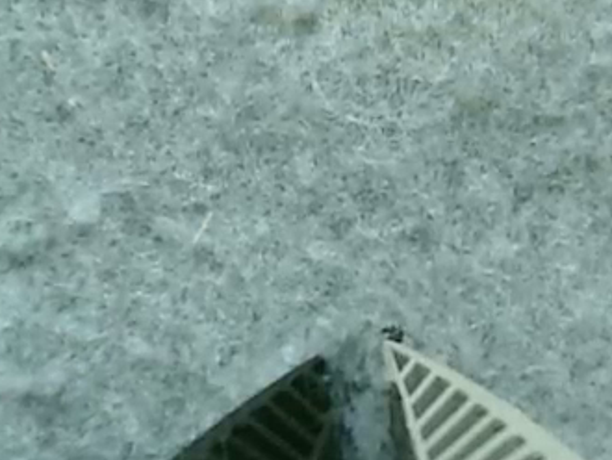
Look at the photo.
(1) How far away from the viewer does point (295, 8) sit, in metres?
Solution: 0.138 m, roughly.
(2) Need to know if point (531, 436) is further from the camera than point (555, 290). Reply YES or NO.
Solution: NO
(3) How far off is point (175, 318) from point (555, 290), in metres?
Solution: 0.061 m
(4) For this image, determine the depth of point (410, 26). In metres, please.
Solution: 0.134 m from the camera.
(5) I'd like the distance from the camera to point (447, 13). In metres, please.
Solution: About 0.133 m from the camera.
(6) How far away from the viewer does point (114, 334) sit, in metres?
Solution: 0.140 m.
(7) Work out how far point (175, 318) is from the camera's viewpoint. In metres, please.
Solution: 0.138 m.
